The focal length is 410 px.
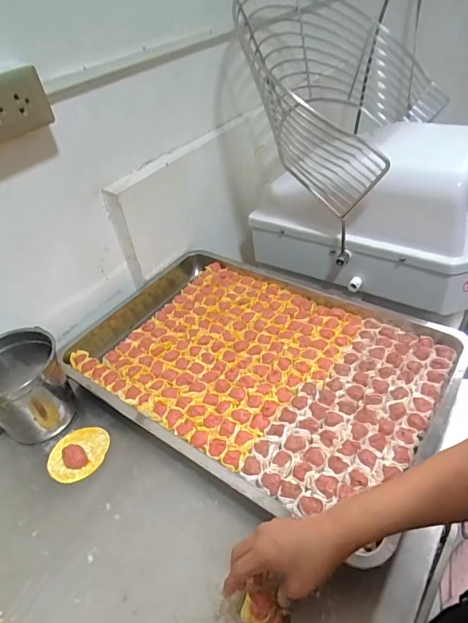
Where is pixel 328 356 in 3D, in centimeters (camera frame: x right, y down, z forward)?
(15.0, 7.0, 64.9)

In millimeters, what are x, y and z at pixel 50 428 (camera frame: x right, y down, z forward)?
(-280, 179, 643)

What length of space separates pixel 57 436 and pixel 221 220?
560 millimetres

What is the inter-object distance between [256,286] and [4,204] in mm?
435

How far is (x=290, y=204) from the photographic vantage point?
2.858 feet

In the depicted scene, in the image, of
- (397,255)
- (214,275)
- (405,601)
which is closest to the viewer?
(405,601)

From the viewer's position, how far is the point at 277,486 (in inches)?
19.98

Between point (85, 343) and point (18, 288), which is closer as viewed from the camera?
point (18, 288)

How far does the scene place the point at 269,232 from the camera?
0.901 m

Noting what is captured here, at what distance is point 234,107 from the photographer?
35.65 inches

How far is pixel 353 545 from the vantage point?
0.377 m

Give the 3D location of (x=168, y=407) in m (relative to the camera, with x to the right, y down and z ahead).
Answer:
(-0.096, 0.141, 0.616)

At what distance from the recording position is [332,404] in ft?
1.914

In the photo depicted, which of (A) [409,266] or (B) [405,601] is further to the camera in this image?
(A) [409,266]

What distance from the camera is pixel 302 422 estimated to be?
22.38 inches

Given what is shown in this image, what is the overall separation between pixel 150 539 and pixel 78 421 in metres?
0.227

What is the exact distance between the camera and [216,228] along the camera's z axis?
3.109 feet

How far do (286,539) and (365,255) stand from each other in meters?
0.544

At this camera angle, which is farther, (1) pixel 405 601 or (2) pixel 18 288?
(2) pixel 18 288

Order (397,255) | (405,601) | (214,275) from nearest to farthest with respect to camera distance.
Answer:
(405,601)
(397,255)
(214,275)

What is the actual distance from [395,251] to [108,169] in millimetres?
533

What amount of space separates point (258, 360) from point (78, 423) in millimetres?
297

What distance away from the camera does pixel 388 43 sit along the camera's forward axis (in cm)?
82.5
